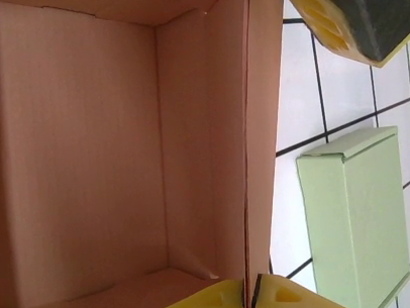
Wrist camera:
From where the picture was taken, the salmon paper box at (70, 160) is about 7.7 in away.
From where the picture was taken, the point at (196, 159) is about 8.2 in away.
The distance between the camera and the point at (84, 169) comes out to 7.9 in.
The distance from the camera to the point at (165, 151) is 8.9 in.
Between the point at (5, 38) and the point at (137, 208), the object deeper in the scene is the point at (137, 208).
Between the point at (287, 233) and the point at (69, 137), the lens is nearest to the point at (69, 137).
